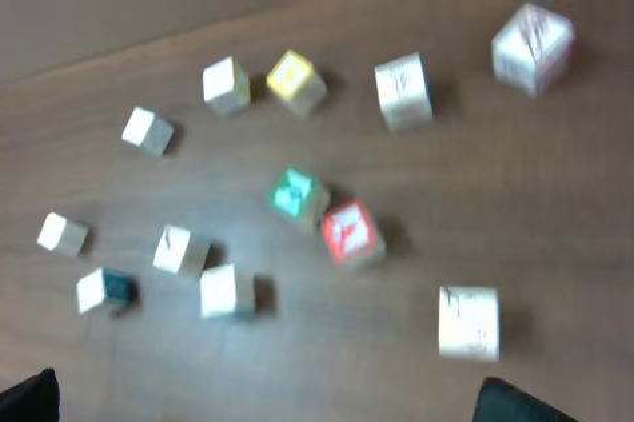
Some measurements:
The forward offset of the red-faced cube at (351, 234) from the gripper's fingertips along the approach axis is 18.2 centimetres.
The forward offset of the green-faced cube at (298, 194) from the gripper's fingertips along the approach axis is 21.6 centimetres.
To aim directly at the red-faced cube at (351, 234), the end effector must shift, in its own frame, down.
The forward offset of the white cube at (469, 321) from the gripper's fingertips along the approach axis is 12.3 centimetres.
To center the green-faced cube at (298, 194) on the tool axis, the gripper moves 2.0 centimetres to the right and 2.6 centimetres down.
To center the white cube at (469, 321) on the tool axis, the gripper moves 10.9 centimetres to the right and 6.6 centimetres down.
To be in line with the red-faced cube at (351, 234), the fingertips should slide 5.3 centimetres to the right.
